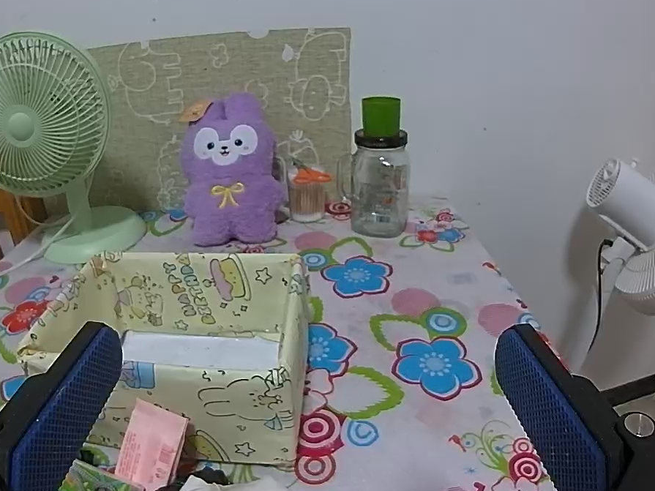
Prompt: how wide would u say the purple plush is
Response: Looks like 12.5 centimetres.

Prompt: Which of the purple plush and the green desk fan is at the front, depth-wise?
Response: It looks like the green desk fan is nearer.

